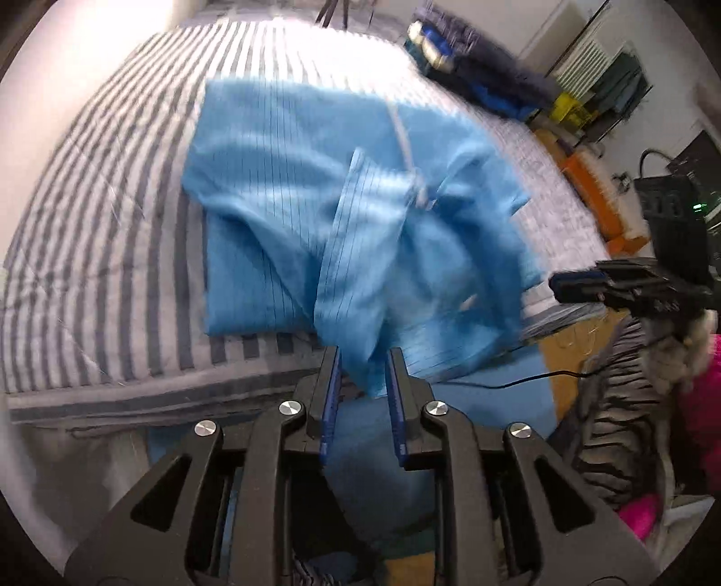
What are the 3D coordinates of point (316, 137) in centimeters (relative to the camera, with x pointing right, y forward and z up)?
(-3.9, 21.1, 13.0)

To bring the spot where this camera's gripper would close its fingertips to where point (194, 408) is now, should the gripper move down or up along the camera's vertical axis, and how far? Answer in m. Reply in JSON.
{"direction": "down", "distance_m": 0.048}

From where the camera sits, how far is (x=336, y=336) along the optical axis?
138 millimetres

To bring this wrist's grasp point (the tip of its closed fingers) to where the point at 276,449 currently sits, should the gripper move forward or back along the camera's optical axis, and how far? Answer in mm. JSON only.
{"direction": "back", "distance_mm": 72}

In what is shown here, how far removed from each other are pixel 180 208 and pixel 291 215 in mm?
119

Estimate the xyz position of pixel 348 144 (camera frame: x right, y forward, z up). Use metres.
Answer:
(-0.012, 0.219, 0.126)

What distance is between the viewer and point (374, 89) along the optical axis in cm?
39.0

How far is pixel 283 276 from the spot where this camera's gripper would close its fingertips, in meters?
0.07

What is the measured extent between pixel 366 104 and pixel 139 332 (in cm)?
28.9

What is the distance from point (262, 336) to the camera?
17.9 centimetres

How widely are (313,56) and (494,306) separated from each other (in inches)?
21.83

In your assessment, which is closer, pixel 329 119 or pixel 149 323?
pixel 149 323

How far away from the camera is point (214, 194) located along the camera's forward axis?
0.17m

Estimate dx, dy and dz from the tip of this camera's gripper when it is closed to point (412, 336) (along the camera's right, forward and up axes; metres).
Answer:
(0.035, 0.051, 0.003)

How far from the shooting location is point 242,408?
0.17 meters

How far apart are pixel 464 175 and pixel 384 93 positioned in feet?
0.96

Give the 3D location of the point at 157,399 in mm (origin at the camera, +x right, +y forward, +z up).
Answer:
(-138, 138, -75)

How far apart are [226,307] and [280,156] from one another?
11.7 cm

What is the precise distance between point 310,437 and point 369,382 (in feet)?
0.27

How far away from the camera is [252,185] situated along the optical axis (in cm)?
17.7

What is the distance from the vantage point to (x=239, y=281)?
6.38 inches

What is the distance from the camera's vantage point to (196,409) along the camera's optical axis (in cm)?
15.4

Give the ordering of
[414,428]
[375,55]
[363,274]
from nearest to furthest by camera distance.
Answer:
[414,428]
[363,274]
[375,55]

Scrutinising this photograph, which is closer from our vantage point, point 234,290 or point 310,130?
point 234,290

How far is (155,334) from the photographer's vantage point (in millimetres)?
154

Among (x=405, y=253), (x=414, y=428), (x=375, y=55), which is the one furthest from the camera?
(x=375, y=55)

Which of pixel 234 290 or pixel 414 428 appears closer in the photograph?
pixel 414 428
